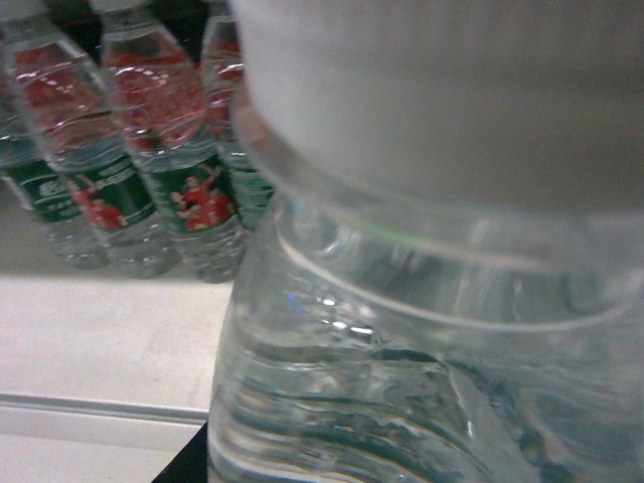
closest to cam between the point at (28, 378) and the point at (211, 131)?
point at (211, 131)

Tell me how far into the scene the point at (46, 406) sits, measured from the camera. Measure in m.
0.288

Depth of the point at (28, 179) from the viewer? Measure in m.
0.308

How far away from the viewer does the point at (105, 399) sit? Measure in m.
0.279

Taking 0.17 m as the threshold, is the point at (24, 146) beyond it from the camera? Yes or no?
yes

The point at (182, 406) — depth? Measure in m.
0.270

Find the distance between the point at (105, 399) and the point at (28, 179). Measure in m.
0.179

